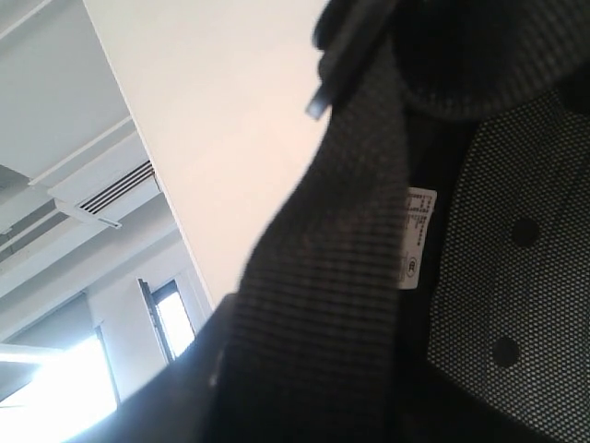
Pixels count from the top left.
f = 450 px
[INFO] the spot at (x=42, y=35) depth from viewpoint: 224 centimeters
[INFO] ceiling vent (x, y): (x=115, y=189)
[INFO] viewer distance to the spot at (x=153, y=51): 134 centimeters
